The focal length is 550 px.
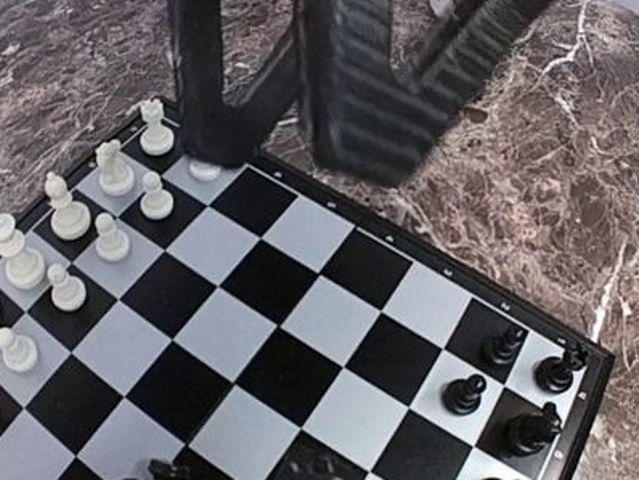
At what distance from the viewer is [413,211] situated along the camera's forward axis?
292 mm

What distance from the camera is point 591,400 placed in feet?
0.725

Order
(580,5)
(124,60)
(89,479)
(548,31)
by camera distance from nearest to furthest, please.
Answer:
(89,479)
(124,60)
(548,31)
(580,5)

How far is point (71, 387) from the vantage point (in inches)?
8.07

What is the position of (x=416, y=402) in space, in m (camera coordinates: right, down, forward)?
(0.040, 0.066, 0.216)

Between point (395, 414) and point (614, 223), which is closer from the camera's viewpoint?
point (395, 414)

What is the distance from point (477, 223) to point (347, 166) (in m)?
0.226

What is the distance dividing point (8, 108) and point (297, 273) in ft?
0.743

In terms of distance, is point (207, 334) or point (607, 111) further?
point (607, 111)

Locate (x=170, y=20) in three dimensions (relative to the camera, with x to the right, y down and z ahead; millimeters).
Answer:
(-35, -53, 122)

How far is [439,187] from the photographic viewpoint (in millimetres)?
303

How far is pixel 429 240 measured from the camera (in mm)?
282

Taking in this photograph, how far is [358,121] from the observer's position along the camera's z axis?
7.8 cm

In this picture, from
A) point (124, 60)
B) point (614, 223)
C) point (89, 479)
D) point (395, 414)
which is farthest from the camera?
point (124, 60)

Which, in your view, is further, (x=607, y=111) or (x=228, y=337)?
(x=607, y=111)

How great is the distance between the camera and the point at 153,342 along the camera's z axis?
0.722ft

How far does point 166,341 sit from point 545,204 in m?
0.222

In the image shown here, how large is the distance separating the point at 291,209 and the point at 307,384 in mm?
87

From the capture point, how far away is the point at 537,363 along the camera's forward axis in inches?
9.06

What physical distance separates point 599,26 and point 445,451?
16.50 inches

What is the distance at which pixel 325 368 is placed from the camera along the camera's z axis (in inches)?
8.70

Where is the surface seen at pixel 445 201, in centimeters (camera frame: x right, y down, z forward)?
(6.9, -2.1, 29.8)
